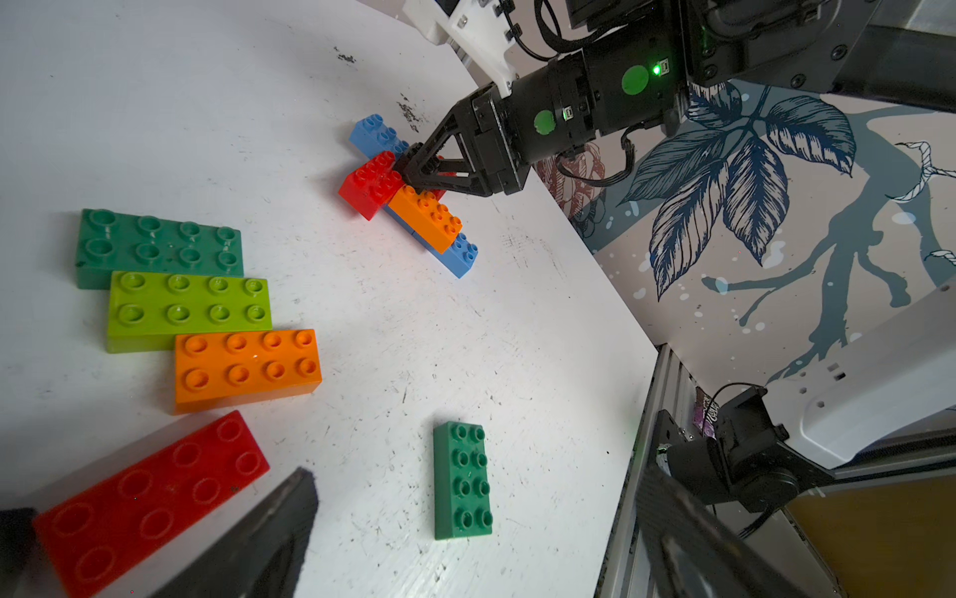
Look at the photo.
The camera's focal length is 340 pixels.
If you compare how far the dark green brick at (463, 505) and the blue brick at (373, 138) are from the gripper's fingertips, which one is farther?
Answer: the blue brick
For the orange brick at (234, 368) to end up at the dark green brick at (463, 505), does it shift right or left?
Answer: right
In the camera view, which horizontal direction from the lime brick at (161, 306) is the gripper in?
Answer: right
Suppose the lime brick at (161, 306) doesn't move. Would the blue brick at (373, 138) have to travel farther from the camera or closer to the camera to reach it?
Answer: closer
which way does the dark green brick at (463, 505) move in the image to get to the orange brick at (234, 368), up or down?
Answer: up
If the dark green brick at (463, 505) were slid to the lime brick at (161, 306), which way would it move in the image, down or up?
Answer: up
The orange brick at (234, 368) is staying where it is; to get the blue brick at (373, 138) there, must it go farther from the camera or closer to it?
Answer: closer
